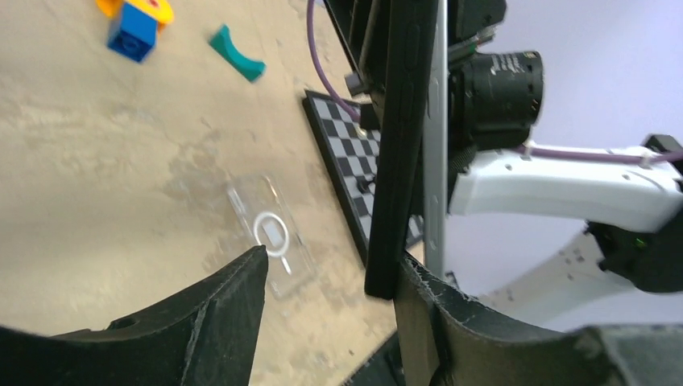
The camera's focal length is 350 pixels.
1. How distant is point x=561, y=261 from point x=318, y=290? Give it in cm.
about 29.5 cm
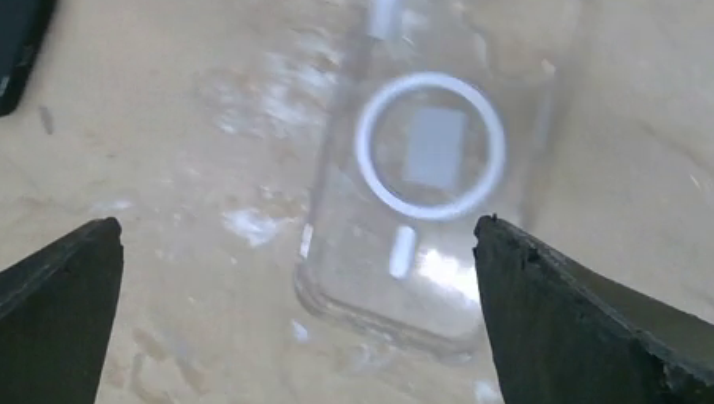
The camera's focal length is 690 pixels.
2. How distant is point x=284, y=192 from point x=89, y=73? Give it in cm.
about 10.5 cm
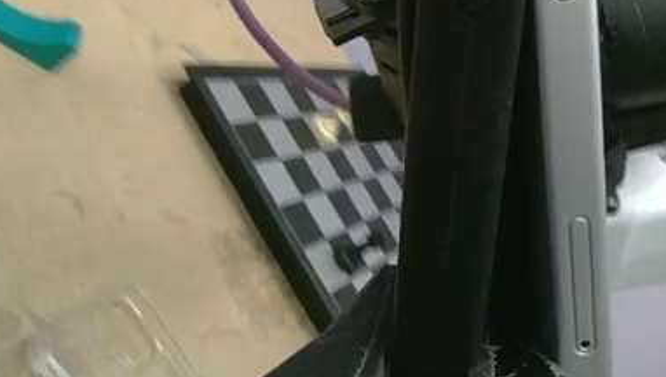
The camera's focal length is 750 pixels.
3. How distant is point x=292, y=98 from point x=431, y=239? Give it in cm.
about 58.2 cm
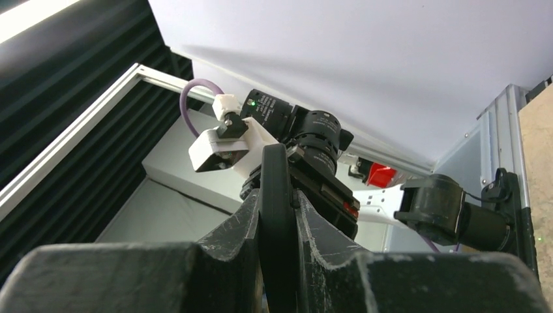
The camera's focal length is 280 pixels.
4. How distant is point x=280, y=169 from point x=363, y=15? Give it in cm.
about 54.1 cm
